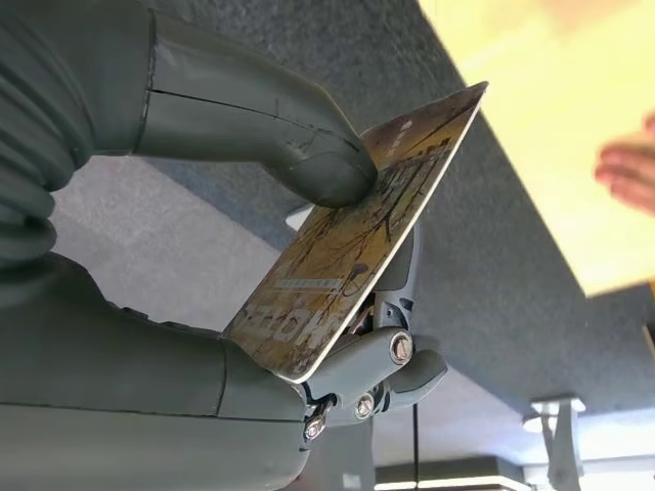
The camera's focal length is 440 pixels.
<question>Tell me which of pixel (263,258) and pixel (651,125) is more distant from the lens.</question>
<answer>Looks like pixel (263,258).</answer>
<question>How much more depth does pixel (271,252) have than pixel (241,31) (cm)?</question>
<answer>By about 79 centimeters.</answer>
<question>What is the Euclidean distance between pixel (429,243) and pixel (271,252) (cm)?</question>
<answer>roughly 68 centimeters</answer>
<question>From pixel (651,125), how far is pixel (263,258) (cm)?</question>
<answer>Approximately 175 centimeters.</answer>
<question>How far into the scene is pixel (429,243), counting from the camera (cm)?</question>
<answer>170 centimeters or so.</answer>
